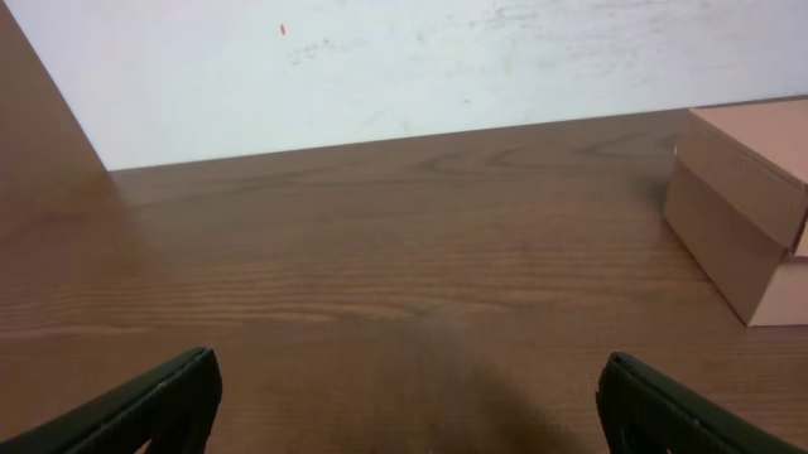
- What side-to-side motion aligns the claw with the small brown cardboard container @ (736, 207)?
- Right by 21.6 cm
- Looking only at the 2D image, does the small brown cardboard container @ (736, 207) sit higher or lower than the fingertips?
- Higher
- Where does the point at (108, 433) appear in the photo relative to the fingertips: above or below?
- Below
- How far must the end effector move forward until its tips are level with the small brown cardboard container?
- 17.5 cm
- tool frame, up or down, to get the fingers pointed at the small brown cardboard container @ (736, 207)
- Down
